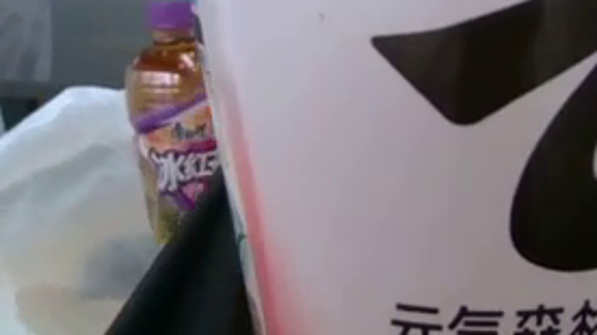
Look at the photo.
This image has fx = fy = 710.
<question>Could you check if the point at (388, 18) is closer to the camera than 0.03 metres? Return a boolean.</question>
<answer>False</answer>
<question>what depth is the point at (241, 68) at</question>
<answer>About 7.1 centimetres</answer>
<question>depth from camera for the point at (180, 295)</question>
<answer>About 9.6 centimetres</answer>
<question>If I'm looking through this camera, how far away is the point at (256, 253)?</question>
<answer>About 8.2 centimetres</answer>
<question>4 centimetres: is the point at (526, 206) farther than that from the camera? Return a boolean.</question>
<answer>True</answer>
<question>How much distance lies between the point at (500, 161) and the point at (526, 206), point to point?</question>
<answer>About 0.6 centimetres</answer>
